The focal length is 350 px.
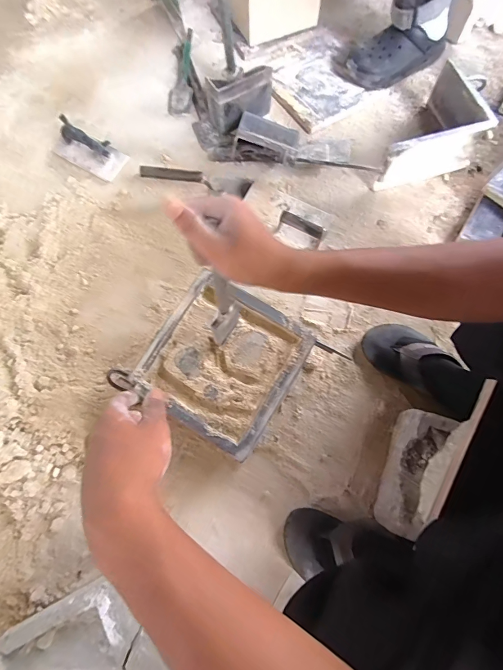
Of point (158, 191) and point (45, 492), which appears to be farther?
point (158, 191)

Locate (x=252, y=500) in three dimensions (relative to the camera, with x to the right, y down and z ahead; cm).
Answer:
(0.2, 30.5, 64.9)

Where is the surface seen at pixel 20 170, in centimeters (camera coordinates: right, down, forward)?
(-57.1, -40.8, 87.2)

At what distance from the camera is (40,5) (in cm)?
101.7

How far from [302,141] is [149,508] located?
2.821 feet

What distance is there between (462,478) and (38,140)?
1127mm

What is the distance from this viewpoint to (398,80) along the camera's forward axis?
883 mm

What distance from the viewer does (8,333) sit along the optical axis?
72.8 centimetres

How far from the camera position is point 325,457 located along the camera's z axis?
2.172ft

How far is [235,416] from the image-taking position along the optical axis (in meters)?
0.581

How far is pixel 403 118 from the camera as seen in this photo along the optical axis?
0.876m

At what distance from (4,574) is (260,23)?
129.8cm

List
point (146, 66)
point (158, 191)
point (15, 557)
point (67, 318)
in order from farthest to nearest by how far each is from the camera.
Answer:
point (146, 66)
point (158, 191)
point (67, 318)
point (15, 557)

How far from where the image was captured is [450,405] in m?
0.626

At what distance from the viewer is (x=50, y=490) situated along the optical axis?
65.4 centimetres

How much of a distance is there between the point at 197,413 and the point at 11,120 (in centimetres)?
91.5

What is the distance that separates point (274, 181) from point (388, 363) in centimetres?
49.2

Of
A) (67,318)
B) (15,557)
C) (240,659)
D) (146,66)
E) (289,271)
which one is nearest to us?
(240,659)

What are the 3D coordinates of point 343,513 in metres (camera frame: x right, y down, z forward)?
(0.165, 0.319, 0.630)

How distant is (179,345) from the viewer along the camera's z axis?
0.612 m

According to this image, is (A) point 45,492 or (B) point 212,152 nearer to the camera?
(A) point 45,492

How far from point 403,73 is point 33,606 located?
137.1cm
